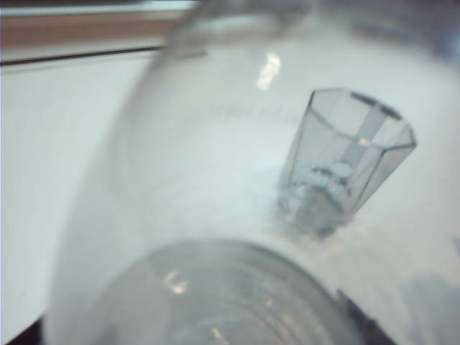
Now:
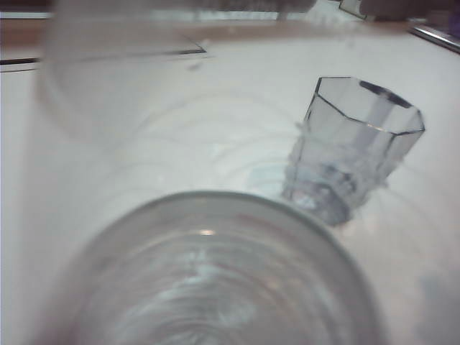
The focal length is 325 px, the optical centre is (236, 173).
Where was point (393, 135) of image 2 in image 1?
[382, 151]
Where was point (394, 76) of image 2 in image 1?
[393, 72]
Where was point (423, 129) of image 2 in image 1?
[414, 143]
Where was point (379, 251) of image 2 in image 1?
[368, 259]
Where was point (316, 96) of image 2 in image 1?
[309, 110]
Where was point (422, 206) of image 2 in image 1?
[413, 211]
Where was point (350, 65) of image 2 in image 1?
[349, 60]
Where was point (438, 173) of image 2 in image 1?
[432, 176]
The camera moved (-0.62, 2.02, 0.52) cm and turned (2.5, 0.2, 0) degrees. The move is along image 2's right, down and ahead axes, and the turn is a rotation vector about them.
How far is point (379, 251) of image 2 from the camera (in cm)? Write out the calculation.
Same point in image 1: (368, 259)
Lens distortion: small
Corrected for the turn = (368, 259) rotated by (-2.5, -0.2, 0) degrees = (368, 274)
Shift in y = 274 - 251 = 23 px
Pixels from centre = 274 - 173 = 101 px
Depth = (focal length * move down - pixels from centre * move ahead) / shift = (325 * 2.02 - 101 * 0.52) / 23 = (656.5 - 52.52) / 23 = 603.98 / 23 = 26.3 cm
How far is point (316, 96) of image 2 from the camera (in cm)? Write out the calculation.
Same point in image 1: (309, 110)
Lens distortion: small
Corrected for the turn = (309, 110) rotated by (-2.5, -0.2, 0) degrees = (307, 125)
Shift in y = 125 - 96 = 29 px
Pixels from centre = 125 - 173 = -48 px
Depth = (focal length * move down - pixels from centre * move ahead) / shift = (325 * 2.02 - (-48) * 0.52) / 29 = (656.5 - (-24.96)) / 29 = 681.46 / 29 = 23.5 cm
